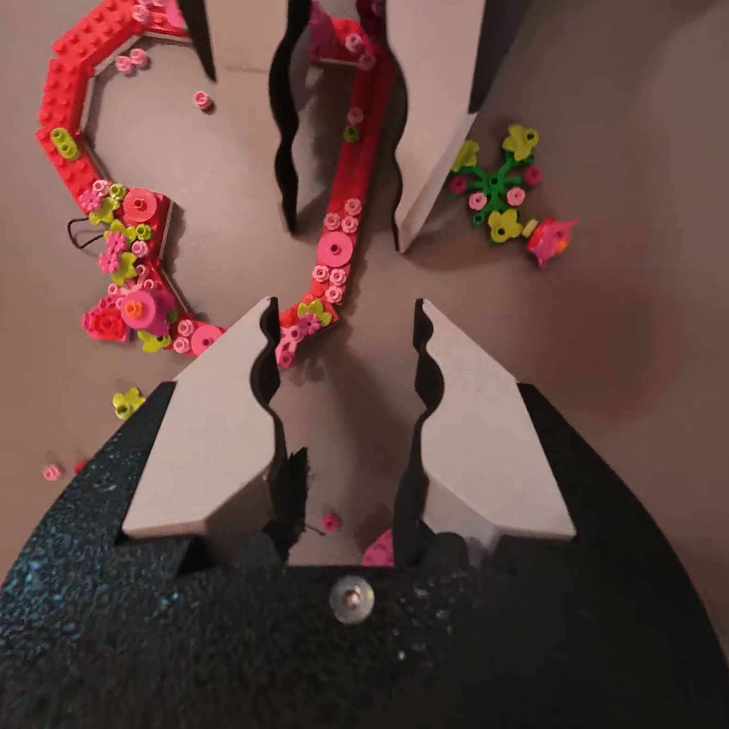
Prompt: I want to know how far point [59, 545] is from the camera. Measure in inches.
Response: 2.3 in.

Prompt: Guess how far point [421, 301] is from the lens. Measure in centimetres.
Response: 13.9 cm.

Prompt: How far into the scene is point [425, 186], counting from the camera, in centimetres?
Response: 13.1 cm.

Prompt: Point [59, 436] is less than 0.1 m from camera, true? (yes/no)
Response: No.

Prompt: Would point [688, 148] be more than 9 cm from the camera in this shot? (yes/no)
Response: Yes.

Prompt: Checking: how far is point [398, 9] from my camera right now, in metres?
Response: 0.093 m.

